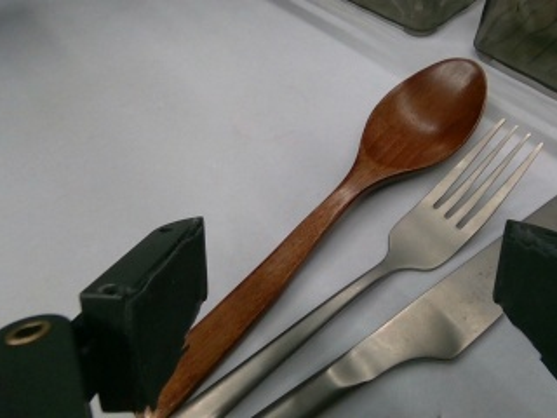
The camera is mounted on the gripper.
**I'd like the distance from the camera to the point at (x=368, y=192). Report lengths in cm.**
14.3cm.

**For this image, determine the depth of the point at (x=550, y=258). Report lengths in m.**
0.068m.

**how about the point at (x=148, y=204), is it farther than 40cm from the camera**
No.

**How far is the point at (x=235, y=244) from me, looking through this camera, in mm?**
149mm.

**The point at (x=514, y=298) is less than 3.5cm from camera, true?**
No.

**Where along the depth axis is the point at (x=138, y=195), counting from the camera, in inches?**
6.8in.

